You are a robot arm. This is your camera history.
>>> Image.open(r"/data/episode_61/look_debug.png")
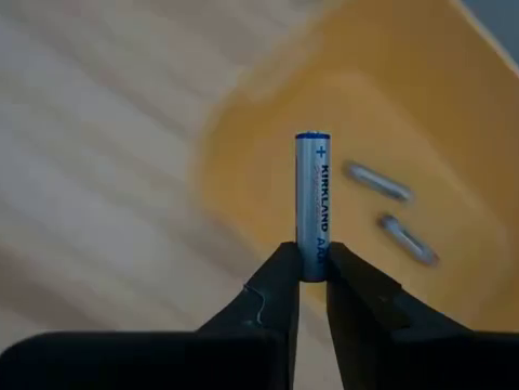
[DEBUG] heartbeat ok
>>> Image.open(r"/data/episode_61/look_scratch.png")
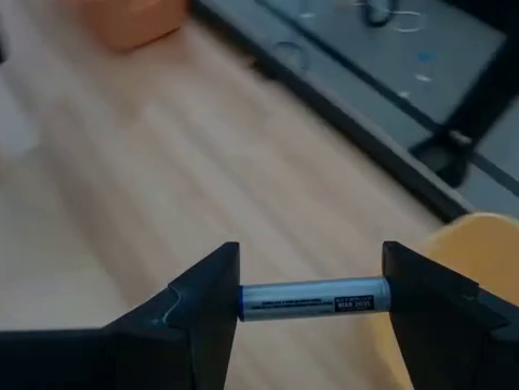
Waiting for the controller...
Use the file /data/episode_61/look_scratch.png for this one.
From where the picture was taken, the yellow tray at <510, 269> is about 0.276m away.
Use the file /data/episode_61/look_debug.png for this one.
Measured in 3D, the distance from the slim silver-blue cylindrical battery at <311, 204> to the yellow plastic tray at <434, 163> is 0.168m.
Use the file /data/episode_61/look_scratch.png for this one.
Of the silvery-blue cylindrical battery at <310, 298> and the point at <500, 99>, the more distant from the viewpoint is the point at <500, 99>.
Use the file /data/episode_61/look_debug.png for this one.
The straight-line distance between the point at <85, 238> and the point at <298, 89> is 0.159m.
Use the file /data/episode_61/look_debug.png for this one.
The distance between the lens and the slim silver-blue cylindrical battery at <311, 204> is 0.097m.
